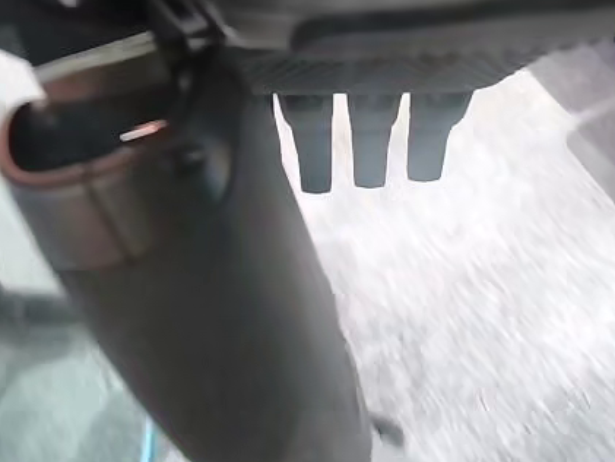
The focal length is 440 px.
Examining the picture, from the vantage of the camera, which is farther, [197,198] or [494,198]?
[494,198]

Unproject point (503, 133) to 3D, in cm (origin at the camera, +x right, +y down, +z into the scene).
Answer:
(27.4, -13.7, 59.4)

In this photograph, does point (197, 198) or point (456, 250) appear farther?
point (456, 250)

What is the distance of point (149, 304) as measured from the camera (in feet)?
0.221

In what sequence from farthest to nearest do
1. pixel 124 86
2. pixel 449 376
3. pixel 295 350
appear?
pixel 449 376, pixel 295 350, pixel 124 86

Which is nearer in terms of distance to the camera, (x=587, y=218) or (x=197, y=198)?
(x=197, y=198)

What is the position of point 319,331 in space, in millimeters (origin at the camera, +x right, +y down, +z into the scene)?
(2, 20, 88)

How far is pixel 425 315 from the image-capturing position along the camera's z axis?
53.0 cm

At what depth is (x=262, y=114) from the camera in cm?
7.2

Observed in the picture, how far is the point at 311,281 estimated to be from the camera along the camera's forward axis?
0.280ft

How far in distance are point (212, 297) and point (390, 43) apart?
0.046 m

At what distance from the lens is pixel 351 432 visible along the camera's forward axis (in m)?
0.103

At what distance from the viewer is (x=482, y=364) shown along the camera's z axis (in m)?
0.505

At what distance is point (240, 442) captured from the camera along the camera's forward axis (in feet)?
0.287

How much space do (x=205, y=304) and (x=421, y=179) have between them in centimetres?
7.8

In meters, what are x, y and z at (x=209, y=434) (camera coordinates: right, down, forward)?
(-0.018, 0.038, 0.085)

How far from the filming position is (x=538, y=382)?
1.616 ft

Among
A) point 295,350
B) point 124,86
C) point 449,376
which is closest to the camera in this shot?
point 124,86

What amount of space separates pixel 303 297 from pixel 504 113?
62.1cm

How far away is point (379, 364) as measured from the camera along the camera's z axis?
51.9cm

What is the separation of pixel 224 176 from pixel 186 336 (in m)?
0.027

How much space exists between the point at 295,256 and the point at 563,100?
0.667m
